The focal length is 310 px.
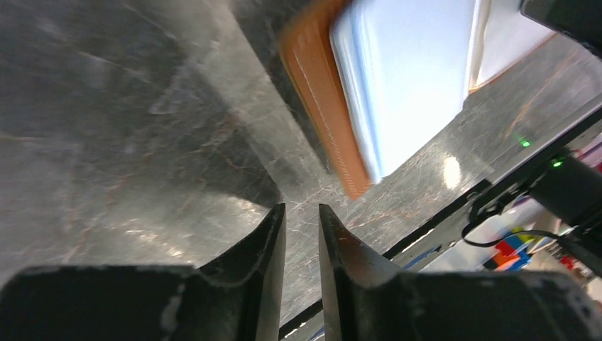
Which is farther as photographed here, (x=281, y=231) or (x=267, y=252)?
(x=281, y=231)

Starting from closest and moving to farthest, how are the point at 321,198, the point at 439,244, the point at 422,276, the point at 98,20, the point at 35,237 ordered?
1. the point at 422,276
2. the point at 98,20
3. the point at 35,237
4. the point at 321,198
5. the point at 439,244

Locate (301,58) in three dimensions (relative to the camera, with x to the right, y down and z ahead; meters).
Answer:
(-0.001, -0.032, 0.087)

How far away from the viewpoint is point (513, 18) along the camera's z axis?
0.465 feet

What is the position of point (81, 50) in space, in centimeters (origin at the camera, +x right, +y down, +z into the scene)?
(-5.2, -2.8, 7.1)

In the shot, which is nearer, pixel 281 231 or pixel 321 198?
pixel 281 231

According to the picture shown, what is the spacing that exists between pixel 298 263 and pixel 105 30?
0.569ft

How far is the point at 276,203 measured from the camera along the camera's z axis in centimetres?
15.0

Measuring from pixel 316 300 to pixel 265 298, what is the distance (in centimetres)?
23.1

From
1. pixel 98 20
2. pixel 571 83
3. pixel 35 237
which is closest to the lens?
pixel 98 20

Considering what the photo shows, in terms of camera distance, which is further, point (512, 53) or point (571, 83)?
point (571, 83)

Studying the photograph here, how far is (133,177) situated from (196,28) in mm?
52

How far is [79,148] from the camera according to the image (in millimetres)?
85

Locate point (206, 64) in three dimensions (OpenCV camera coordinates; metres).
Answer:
(-0.028, -0.031, 0.087)

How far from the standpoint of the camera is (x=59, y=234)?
10.0 cm

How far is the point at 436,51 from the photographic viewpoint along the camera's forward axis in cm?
11.0

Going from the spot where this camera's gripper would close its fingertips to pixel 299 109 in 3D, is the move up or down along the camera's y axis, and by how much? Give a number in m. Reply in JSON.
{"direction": "up", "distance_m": 0.042}

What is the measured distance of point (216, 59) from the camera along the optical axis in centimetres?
8.8

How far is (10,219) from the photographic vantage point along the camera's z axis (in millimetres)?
89

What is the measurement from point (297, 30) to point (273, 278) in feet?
0.237

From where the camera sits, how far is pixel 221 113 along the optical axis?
10.0 centimetres

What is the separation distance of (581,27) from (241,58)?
0.134 metres

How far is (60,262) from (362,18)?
12.9 cm

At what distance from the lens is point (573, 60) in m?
0.215

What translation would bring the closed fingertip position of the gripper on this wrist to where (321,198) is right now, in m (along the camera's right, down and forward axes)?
(0.011, -0.004, 0.020)

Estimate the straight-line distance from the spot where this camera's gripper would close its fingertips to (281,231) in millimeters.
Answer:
33

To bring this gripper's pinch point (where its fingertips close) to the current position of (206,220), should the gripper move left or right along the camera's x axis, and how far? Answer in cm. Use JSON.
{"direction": "left", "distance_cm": 4.1}
